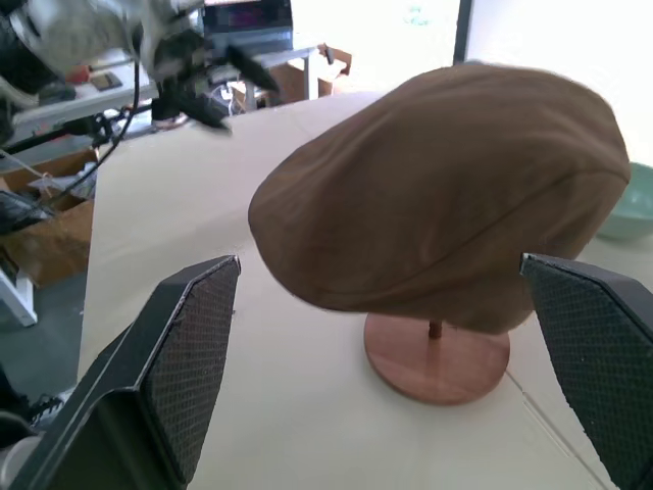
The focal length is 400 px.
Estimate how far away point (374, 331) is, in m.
0.388
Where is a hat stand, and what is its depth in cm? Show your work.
Pixel: (439, 362)
Edge pixels: (366, 353), (503, 372)
Apparent size = √((503 − 366)² + (372 − 353)²) = 138 px
Real size ≈ 12.1 cm
Depth = focal length × real size / apparent size = 400 × 12.1 / 138 = 35.1 cm
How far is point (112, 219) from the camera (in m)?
0.591
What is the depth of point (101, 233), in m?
0.567
